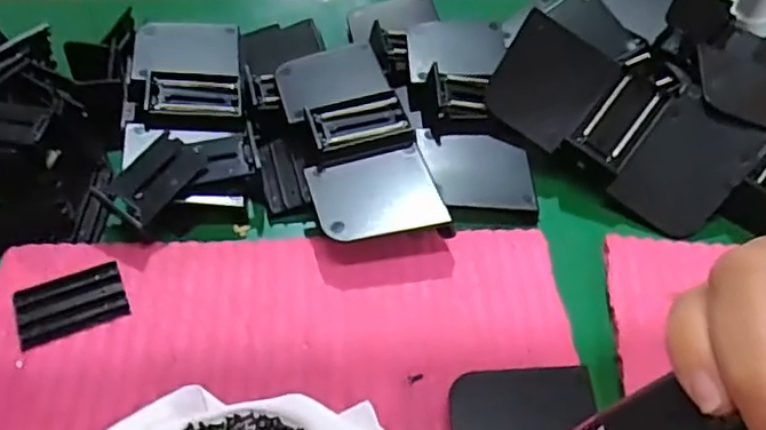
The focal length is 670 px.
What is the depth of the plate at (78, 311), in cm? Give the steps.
Endpoints: (15, 323), (124, 287)
Physical span ≈ 6.1 cm
Apparent span = sqrt((124 - 15)^2 + (323 - 287)^2) = 115 px
Distance = focal length * physical span / apparent span = 670 * 6.1 / 115 = 35.5 cm
